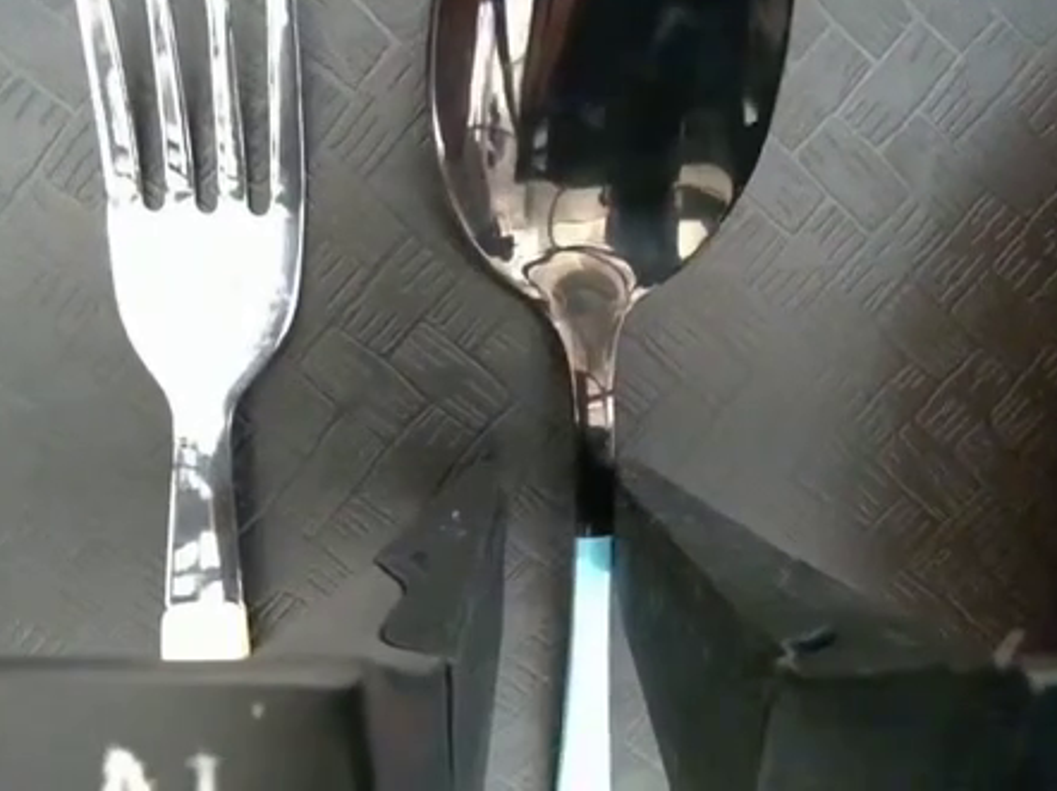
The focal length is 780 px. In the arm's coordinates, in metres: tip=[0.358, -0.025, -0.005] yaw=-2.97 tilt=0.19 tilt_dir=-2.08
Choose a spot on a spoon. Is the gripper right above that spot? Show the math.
Spoon: pixel (603, 146)
Going straight down, the gripper lands at: (548, 503)
Error right in the image ≈ 0.004 m
Error up in the image ≈ 0.048 m
Image right, in the arm's axes = (cos(yaw), sin(yaw)) = (cos(-2.97), sin(-2.97)) = (-0.985, -0.171)
Image up, in the arm's axes = (-sin(yaw), cos(yaw)) = (0.171, -0.985)
Move = error right * image right + error up * image up = 0.004 * (-0.985, -0.171) + 0.048 * (0.171, -0.985) = (0.004, -0.048) m
New position = tip + move = (0.358, -0.025) + (0.004, -0.048) = (0.362, -0.073) m
Distance to move = sqrt(0.004^2 + (-0.048)^2) = 0.048 m
Lined up (within 0.02 m)? 0.048 >= 0.02, so no
